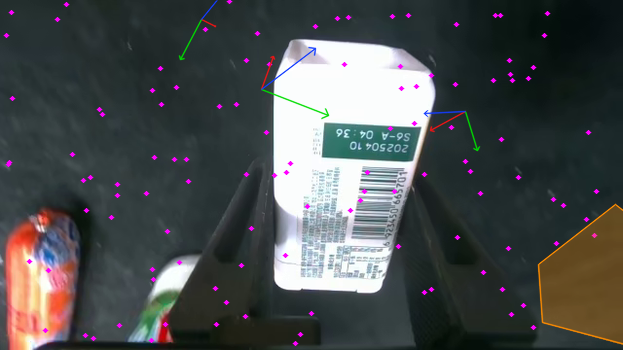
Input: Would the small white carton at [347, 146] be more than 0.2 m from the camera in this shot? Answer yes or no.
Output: no
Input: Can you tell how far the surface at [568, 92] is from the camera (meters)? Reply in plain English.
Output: 0.118 m from the camera.
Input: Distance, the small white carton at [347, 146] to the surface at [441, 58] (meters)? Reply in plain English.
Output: approx 0.053 m
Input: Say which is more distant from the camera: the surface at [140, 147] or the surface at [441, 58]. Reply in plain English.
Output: I'd go with the surface at [140, 147].
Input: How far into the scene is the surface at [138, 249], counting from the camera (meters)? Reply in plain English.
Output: Its depth is about 0.175 m.
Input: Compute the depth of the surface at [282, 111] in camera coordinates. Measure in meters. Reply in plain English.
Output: Maybe 0.090 m.
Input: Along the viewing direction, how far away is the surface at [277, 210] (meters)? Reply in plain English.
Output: The camera is 0.110 m from the surface at [277, 210].
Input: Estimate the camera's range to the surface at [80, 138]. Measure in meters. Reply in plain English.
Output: The camera is 0.136 m from the surface at [80, 138].
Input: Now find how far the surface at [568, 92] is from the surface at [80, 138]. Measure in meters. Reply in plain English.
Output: 0.198 m
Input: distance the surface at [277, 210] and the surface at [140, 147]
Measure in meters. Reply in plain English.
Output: Somewhere around 0.073 m.
